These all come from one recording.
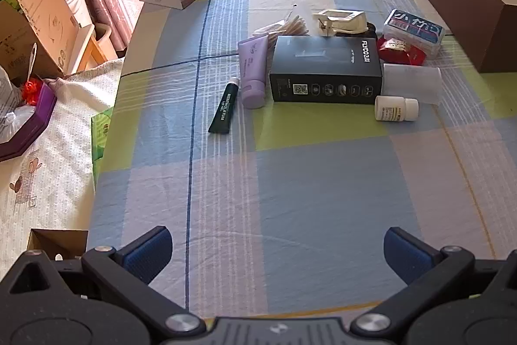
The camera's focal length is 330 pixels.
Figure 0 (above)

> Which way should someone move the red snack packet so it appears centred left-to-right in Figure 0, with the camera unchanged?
left
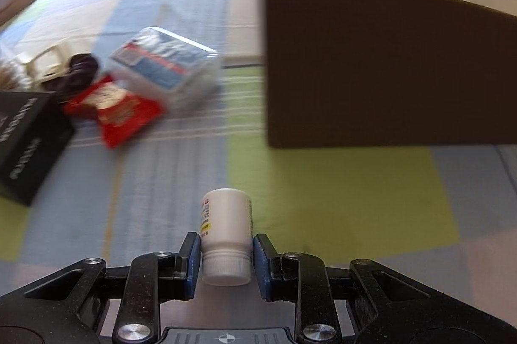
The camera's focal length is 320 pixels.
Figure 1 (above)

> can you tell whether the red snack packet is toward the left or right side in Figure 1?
left
